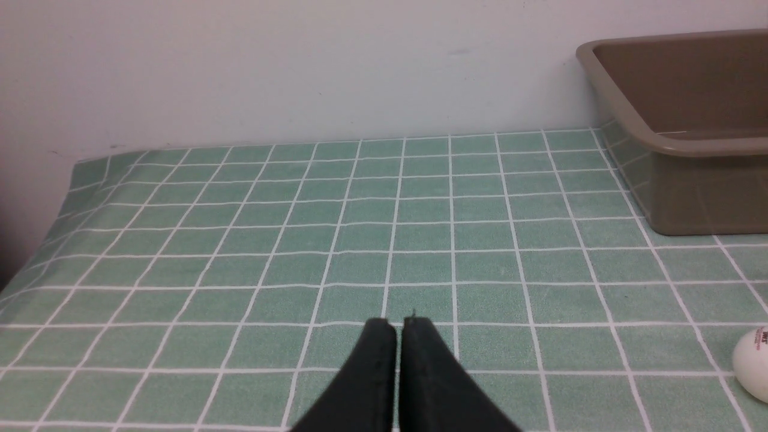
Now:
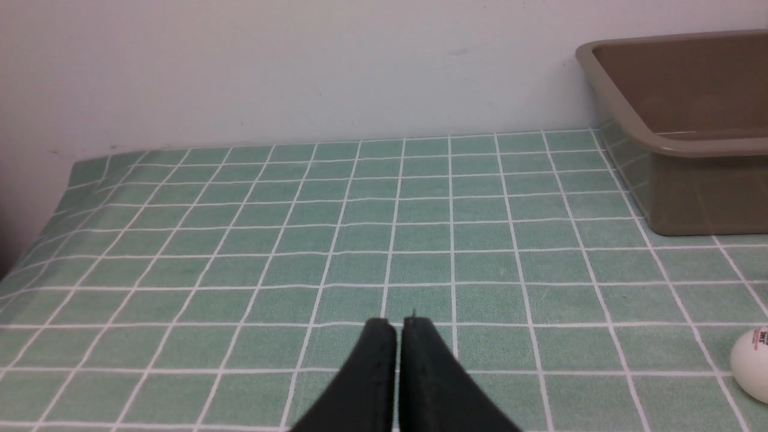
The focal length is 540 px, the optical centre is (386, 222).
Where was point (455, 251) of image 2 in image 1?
[455, 250]
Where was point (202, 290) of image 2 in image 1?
[202, 290]
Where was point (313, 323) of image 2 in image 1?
[314, 322]
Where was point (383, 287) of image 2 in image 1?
[383, 286]
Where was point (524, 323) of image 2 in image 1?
[525, 322]
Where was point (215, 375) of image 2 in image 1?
[215, 375]
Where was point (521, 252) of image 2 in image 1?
[521, 251]
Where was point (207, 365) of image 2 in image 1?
[208, 365]
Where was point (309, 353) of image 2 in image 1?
[310, 352]
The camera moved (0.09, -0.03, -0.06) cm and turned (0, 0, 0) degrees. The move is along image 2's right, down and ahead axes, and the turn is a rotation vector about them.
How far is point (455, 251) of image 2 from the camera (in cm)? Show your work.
Same point in image 1: (455, 250)
Lens distortion: small
Without the rotation = (455, 250) rotated by (0, 0, 0) degrees = (455, 250)
Disparity in y = 250 - 251 = -1 px, too small to triangulate
Depth: about 41.3 cm
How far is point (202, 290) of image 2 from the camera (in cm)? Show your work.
Same point in image 1: (202, 290)
Lens distortion: small
Without the rotation = (202, 290) rotated by (0, 0, 0) degrees = (202, 290)
Disparity in x = 202 - 202 = 0 px, too small to triangulate
Depth: about 39.8 cm
